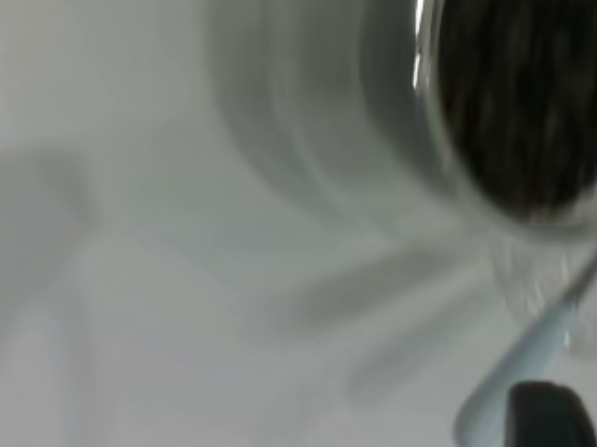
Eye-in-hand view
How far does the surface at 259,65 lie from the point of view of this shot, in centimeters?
30.2cm.
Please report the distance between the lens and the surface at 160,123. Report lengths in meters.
0.291m.
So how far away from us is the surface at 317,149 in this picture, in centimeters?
31.4cm.
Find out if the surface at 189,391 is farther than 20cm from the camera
Yes.
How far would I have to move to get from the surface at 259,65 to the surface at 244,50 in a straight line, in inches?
0.2in.
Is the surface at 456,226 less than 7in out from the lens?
No.
